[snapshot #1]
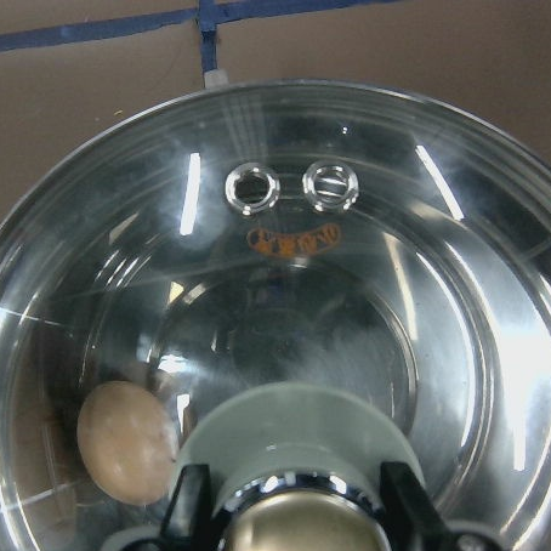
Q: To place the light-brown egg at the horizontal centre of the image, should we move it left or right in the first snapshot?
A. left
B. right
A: B
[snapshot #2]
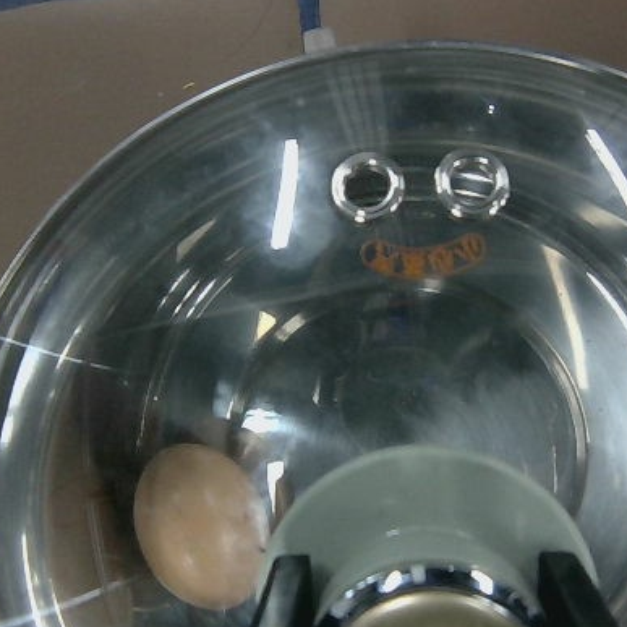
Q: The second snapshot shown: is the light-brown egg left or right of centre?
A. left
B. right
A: A
